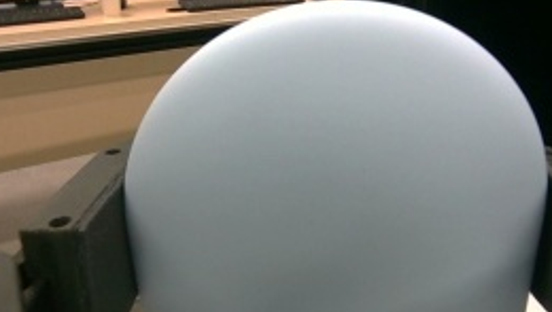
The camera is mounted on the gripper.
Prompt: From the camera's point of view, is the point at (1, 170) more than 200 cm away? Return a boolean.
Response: false

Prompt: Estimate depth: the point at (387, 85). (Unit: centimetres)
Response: 7.3

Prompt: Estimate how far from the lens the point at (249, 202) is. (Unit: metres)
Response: 0.073

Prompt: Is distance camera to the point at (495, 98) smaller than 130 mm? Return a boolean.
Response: true

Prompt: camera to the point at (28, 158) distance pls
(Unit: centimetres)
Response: 146.0

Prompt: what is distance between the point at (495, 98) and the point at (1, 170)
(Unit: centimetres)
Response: 162.2

